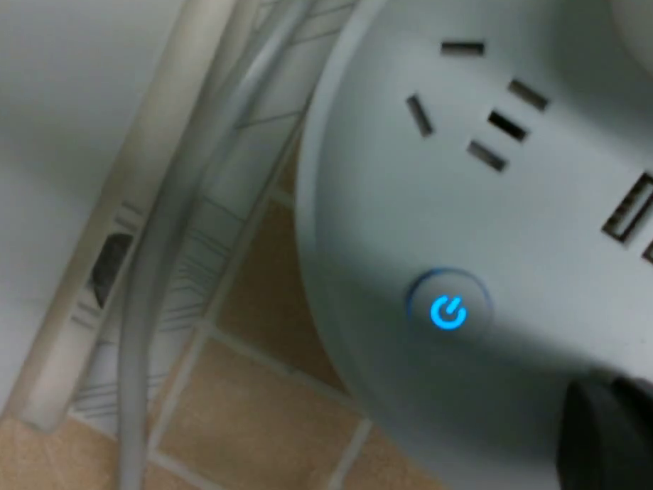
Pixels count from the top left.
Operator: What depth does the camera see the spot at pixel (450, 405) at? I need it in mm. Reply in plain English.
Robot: Along the camera's viewing axis, the spot at pixel (450, 405) is 126mm out.
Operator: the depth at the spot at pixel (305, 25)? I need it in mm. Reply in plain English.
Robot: Relative to the camera, the spot at pixel (305, 25) sits at a depth of 142mm.
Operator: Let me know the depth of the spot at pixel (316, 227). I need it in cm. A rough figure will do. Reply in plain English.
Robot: In camera coordinates, the spot at pixel (316, 227) has a depth of 13cm.
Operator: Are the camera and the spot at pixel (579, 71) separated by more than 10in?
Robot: No.
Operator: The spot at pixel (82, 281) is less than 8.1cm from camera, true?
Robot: No.
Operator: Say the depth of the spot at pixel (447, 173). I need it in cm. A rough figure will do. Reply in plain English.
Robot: The spot at pixel (447, 173) sits 12cm from the camera.
